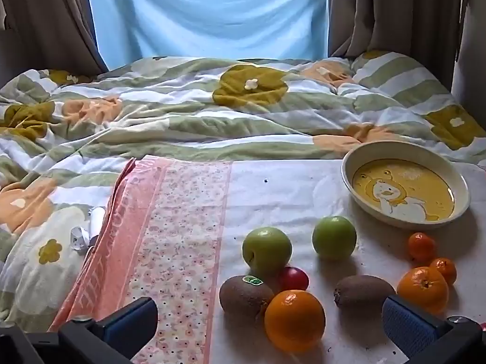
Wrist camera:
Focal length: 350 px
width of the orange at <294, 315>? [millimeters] 58
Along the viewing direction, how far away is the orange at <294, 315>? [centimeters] 31
